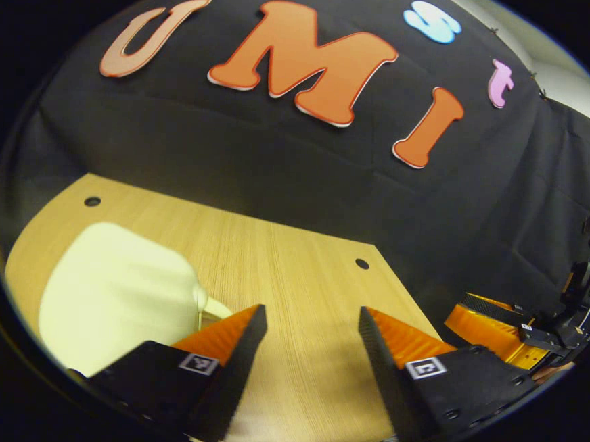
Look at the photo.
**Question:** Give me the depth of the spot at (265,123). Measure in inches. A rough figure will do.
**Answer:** about 19 in

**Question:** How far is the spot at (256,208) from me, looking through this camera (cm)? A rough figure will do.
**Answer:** about 67 cm

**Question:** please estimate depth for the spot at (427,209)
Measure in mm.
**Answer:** about 732 mm

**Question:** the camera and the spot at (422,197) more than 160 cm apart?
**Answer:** no

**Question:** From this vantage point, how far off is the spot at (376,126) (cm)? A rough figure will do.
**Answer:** about 53 cm

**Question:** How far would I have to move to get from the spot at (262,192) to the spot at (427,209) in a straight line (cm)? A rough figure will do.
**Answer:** about 63 cm

